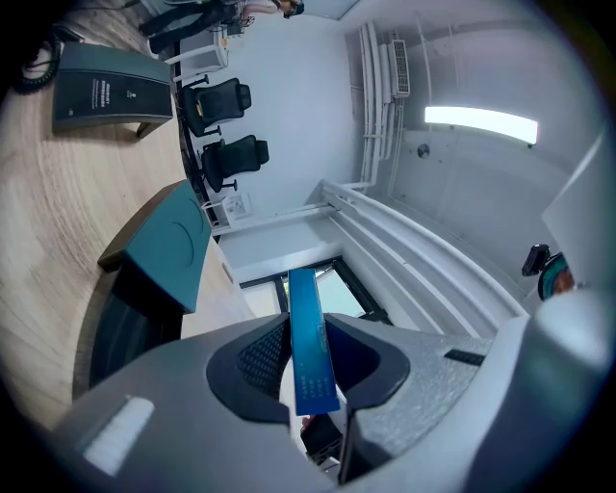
(1) Check whether the spot at pixel (224, 314) lies at a greater depth than the spot at pixel (331, 216). Write 1 for yes and 0 for no.
Solution: 0
(2) Estimate the camera's range to the spot at pixel (409, 188). (Unit: metres)
Solution: 2.06
(3) What's the additional depth of the spot at pixel (295, 144) compared with the spot at pixel (197, 314) (metres)?
Solution: 1.69
(4) Let me know the depth of the spot at pixel (345, 149). (Unit: metres)
Solution: 2.25
(5) So how far is the spot at pixel (331, 216) from the spot at pixel (356, 281) (metres)?
Solution: 1.19
(6) How far is the spot at pixel (356, 281) from where the picture was taken (metres)?
Solution: 1.64
(7) Straight-line distance, the spot at pixel (409, 188) to the spot at pixel (224, 314) (metres)?
Solution: 2.83
(8) What is the true 3D distance from the spot at pixel (345, 149) to the spot at pixel (295, 144) (metres)?
Solution: 0.89
